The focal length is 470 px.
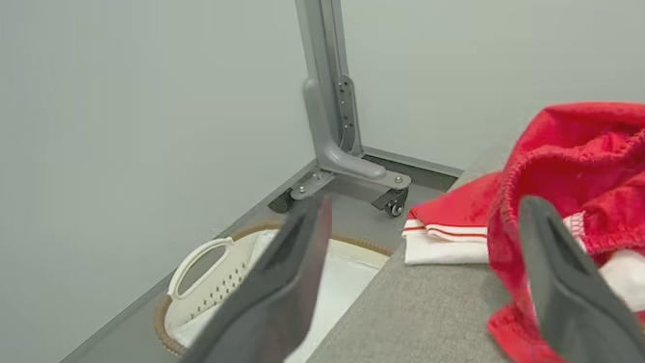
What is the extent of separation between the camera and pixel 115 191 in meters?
0.664

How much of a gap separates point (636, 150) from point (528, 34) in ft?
1.807

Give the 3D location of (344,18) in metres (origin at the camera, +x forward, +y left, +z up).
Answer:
(0.899, -0.044, 0.308)

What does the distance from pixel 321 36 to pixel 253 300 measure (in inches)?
34.35

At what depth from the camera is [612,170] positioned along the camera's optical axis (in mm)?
220

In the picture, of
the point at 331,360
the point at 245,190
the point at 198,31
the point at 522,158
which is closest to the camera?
the point at 522,158

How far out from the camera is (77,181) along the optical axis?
622 millimetres

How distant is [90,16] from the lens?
590mm

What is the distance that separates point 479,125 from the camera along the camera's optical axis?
32.57 inches

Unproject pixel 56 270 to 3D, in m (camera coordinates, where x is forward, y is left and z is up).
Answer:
(0.627, 0.318, -0.108)

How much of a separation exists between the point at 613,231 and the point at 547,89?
1.898 feet

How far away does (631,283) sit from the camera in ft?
0.655

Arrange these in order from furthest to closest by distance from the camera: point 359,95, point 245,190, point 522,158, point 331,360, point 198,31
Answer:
1. point 359,95
2. point 245,190
3. point 198,31
4. point 331,360
5. point 522,158

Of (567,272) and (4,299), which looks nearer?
(567,272)

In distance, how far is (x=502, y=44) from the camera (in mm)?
725

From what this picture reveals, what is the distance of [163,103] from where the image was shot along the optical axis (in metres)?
0.691

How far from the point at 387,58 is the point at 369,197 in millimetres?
286

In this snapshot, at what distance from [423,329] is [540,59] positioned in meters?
0.585

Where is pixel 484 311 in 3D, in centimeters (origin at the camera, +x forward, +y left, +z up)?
(26.8, -9.6, -7.8)

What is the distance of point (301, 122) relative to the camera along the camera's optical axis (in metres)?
0.942

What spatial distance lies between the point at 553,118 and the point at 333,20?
70.7cm

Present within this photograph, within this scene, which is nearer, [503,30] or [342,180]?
[503,30]
